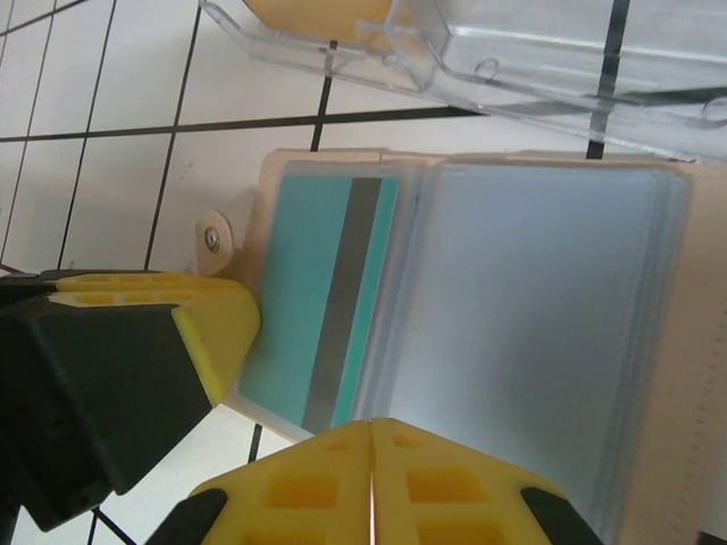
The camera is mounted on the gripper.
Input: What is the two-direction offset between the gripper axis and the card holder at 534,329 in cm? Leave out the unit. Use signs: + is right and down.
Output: 4.4, -0.6
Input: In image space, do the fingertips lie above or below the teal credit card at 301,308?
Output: below
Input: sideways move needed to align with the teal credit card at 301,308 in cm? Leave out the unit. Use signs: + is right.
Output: -2.5
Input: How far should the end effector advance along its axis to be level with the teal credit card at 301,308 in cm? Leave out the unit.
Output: 7.4
